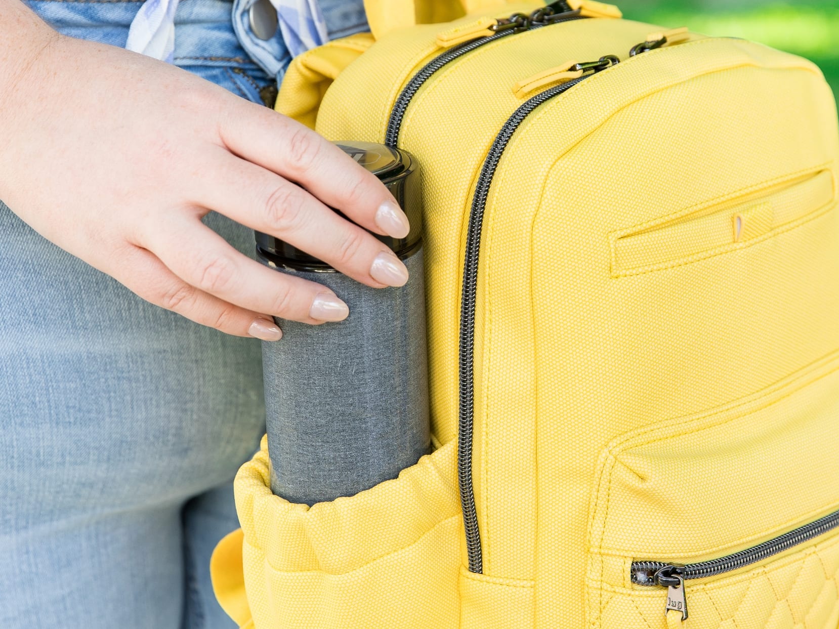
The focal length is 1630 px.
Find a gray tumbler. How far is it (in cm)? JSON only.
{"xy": [350, 364], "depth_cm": 62.6}
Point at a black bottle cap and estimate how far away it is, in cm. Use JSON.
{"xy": [397, 186], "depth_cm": 62.3}
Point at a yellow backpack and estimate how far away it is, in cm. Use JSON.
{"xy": [580, 396], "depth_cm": 65.2}
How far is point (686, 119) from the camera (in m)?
0.664
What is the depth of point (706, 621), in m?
0.695
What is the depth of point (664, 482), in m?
0.665
